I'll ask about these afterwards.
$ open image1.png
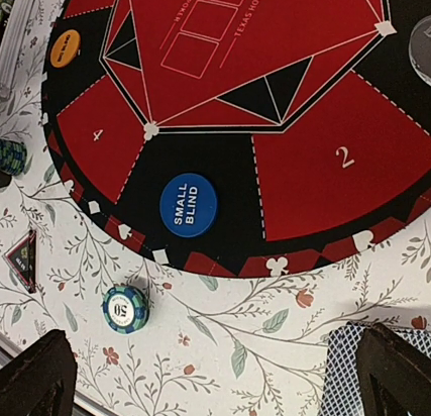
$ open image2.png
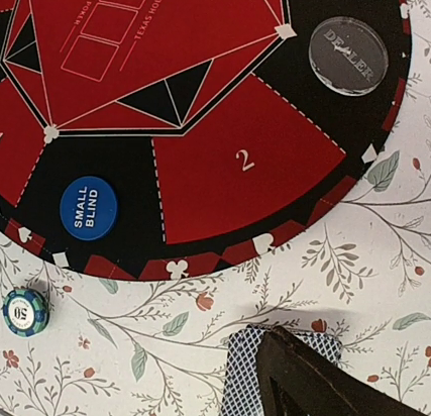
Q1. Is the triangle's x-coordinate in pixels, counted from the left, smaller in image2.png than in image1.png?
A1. Yes

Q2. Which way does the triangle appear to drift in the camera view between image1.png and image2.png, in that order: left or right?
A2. Left

